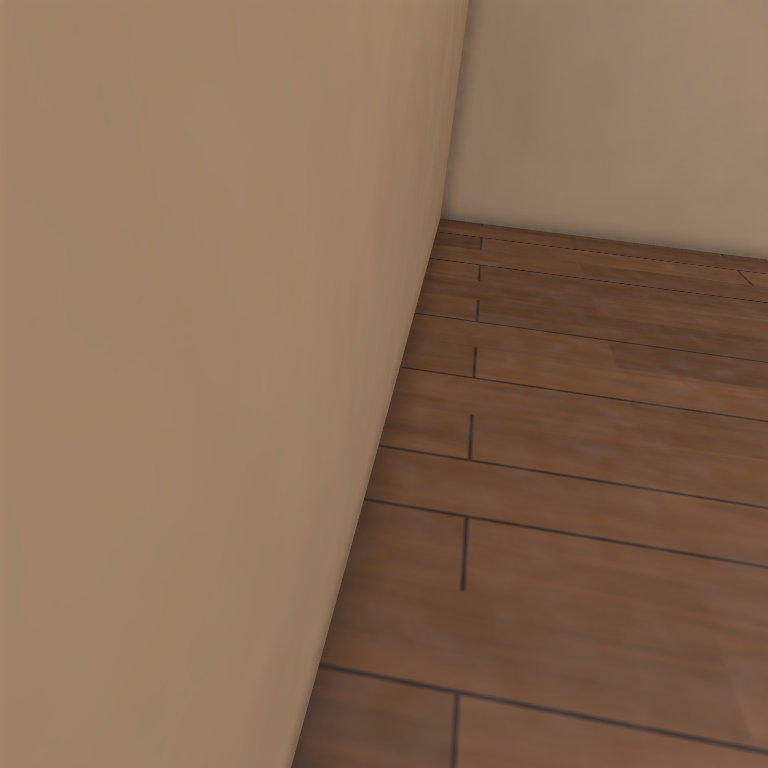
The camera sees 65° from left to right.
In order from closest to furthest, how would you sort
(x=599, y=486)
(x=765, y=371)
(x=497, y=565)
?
(x=497, y=565), (x=599, y=486), (x=765, y=371)

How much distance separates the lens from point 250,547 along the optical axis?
0.207m

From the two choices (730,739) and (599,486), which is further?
(599,486)

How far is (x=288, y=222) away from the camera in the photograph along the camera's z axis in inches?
7.63

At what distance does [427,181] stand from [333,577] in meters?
0.562

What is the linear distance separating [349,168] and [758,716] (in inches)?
18.34

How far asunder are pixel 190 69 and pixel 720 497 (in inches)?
26.73

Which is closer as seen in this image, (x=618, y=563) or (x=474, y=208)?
(x=618, y=563)

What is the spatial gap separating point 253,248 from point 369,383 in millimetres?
329

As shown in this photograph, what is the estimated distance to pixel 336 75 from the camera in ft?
0.746

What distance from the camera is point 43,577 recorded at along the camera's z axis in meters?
0.092

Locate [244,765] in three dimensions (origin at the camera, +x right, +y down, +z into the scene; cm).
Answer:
(-5.7, 15.6, 24.8)

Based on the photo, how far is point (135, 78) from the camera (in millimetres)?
97

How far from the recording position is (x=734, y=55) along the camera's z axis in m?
1.200

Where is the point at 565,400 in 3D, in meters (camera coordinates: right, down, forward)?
(0.234, 0.021, 0.782)

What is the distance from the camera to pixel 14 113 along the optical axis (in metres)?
0.073

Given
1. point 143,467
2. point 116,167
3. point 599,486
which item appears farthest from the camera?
point 599,486

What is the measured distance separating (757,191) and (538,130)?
49.2 centimetres

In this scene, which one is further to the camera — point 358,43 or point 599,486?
point 599,486

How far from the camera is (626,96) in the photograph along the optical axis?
126.4 cm

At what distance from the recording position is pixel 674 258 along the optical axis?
4.376 feet

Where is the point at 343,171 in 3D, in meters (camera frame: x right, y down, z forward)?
(-0.018, -0.093, 0.266)

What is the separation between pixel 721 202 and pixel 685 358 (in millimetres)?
628
